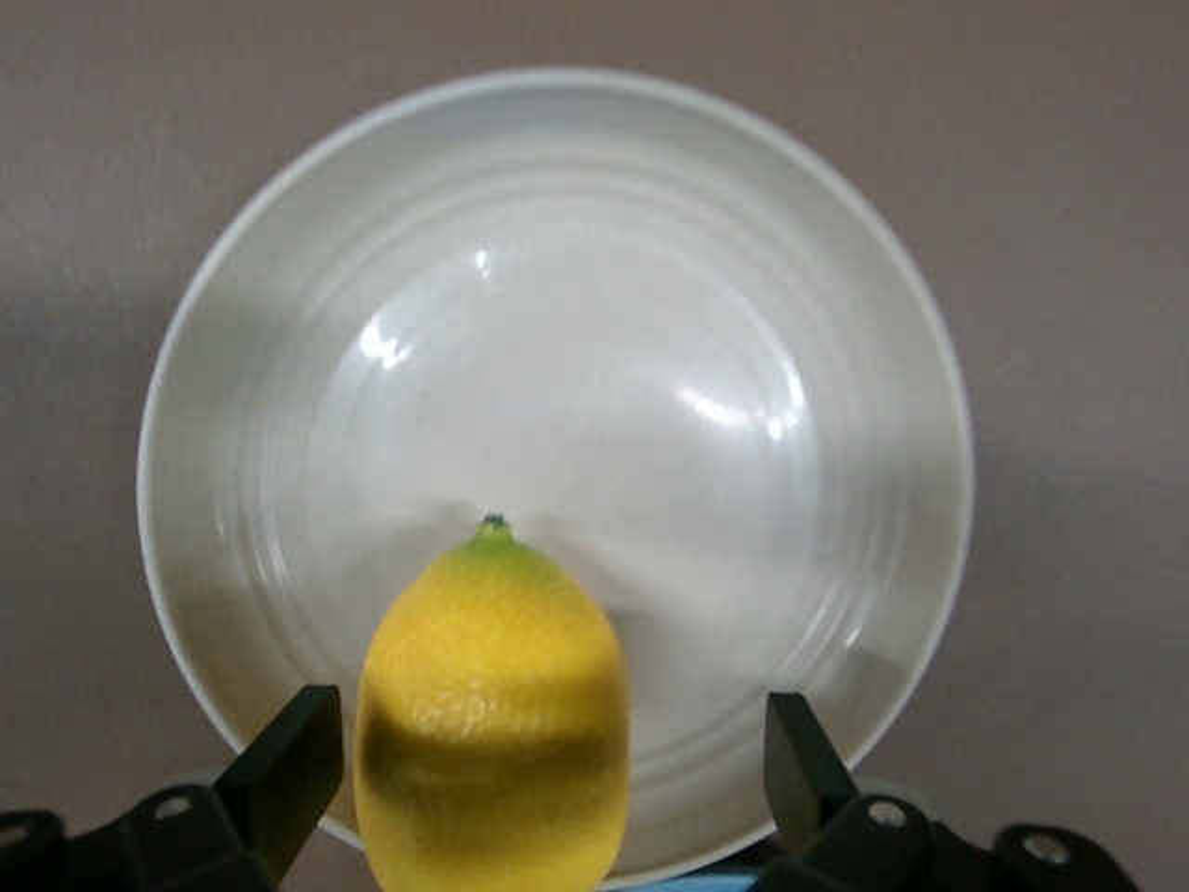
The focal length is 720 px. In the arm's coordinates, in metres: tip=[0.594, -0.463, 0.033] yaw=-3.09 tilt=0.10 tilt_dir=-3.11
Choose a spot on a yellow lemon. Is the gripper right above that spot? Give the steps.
Yellow lemon: at (493, 714)
Spot straight below the gripper: (555, 726)
Offset right in the picture ≈ -0.012 m
Offset up in the picture ≈ 0.015 m
Picture right, in the arm's axes = (cos(yaw), sin(yaw)) = (cos(-3.09), sin(-3.09)) = (-0.999, -0.052)
Picture up, in the arm's axes = (-sin(yaw), cos(yaw)) = (0.052, -0.999)
Move = offset right * picture right + offset up * picture up = -0.012 * (-0.999, -0.052) + 0.015 * (0.052, -0.999) = (0.013, -0.014) m
Target = tip + move = (0.594, -0.463) + (0.013, -0.014) = (0.607, -0.477) m
Distance to move = sqrt(0.013^2 + (-0.014)^2) = 0.019 m
Lined up (within 0.02 m)? 0.019 < 0.02, so yes
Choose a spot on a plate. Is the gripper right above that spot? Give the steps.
Plate: at (615, 333)
Spot straight below the gripper: (555, 726)
Offset right in the picture ≈ 0.020 m
Offset up in the picture ≈ 0.091 m
Picture right, in the arm's axes = (cos(yaw), sin(yaw)) = (cos(-3.09), sin(-3.09)) = (-0.999, -0.052)
Picture up, in the arm's axes = (-sin(yaw), cos(yaw)) = (0.052, -0.999)
Move = offset right * picture right + offset up * picture up = 0.020 * (-0.999, -0.052) + 0.091 * (0.052, -0.999) = (-0.015, -0.092) m
Target = tip + move = (0.594, -0.463) + (-0.015, -0.092) = (0.579, -0.555) m
Distance to move = sqrt((-0.015)^2 + (-0.092)^2) = 0.093 m
Lined up (within 0.02 m)? 0.093 >= 0.02, so no
